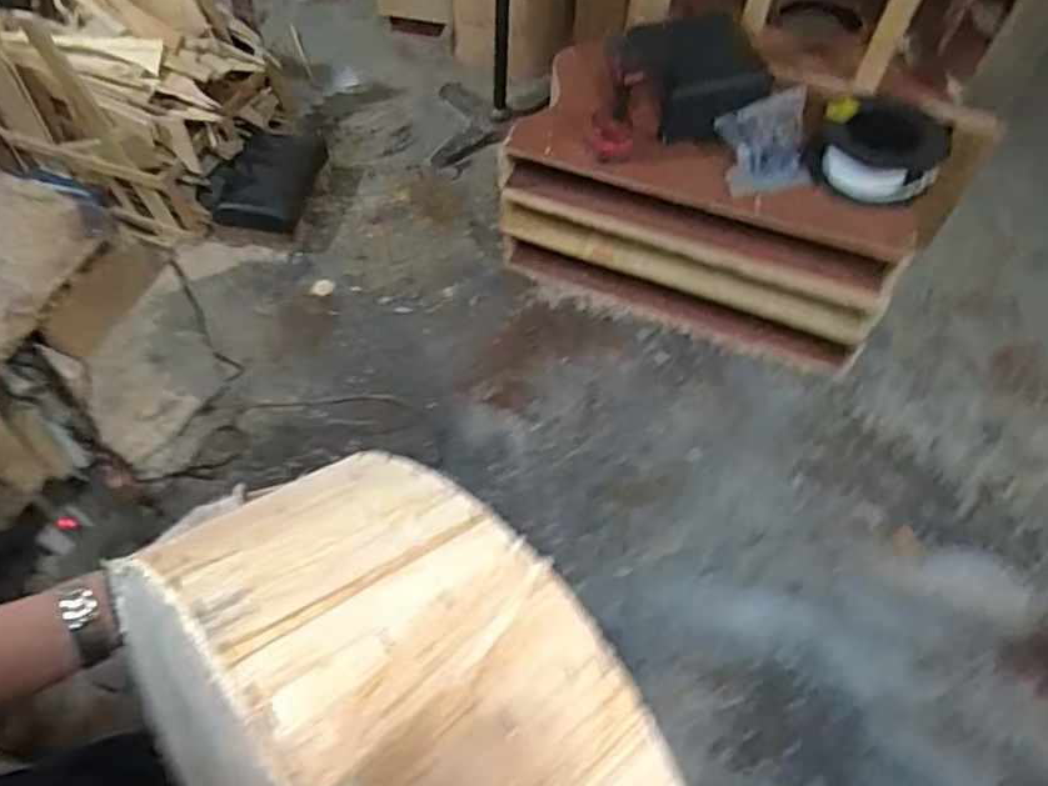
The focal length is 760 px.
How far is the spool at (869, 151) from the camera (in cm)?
143.2
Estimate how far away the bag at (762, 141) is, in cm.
151.4
